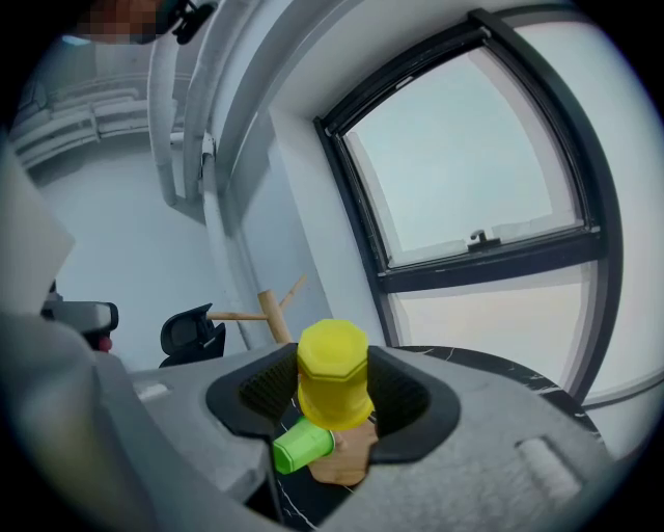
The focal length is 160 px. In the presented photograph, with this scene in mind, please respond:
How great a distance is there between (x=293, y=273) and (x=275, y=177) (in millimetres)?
406

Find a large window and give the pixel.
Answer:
(488, 167)

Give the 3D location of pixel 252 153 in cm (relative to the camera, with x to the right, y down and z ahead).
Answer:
(-44.6, -61.2, 69.0)

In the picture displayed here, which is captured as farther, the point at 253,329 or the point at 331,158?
the point at 253,329

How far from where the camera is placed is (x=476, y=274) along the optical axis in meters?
0.426

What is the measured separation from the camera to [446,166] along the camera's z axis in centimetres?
45.1

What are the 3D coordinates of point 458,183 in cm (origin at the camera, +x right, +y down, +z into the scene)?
(45.4, -29.9, 44.4)

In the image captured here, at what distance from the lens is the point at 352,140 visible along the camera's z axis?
2.163 ft

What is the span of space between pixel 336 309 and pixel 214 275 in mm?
1225

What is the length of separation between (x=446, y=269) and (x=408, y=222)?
0.830 feet

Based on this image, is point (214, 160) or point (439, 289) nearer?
point (439, 289)

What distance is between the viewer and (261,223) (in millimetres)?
776

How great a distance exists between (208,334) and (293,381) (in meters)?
0.740

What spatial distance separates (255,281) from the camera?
1.121 metres

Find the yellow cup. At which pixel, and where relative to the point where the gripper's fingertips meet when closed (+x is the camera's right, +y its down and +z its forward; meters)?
(333, 375), offset (0.007, 0.018, -0.019)

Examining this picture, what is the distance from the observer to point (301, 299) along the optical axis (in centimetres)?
65.6

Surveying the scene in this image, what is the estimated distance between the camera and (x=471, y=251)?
45.5 centimetres

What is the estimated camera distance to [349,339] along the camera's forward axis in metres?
0.105

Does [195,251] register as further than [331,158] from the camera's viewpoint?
Yes

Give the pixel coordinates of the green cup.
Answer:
(302, 446)
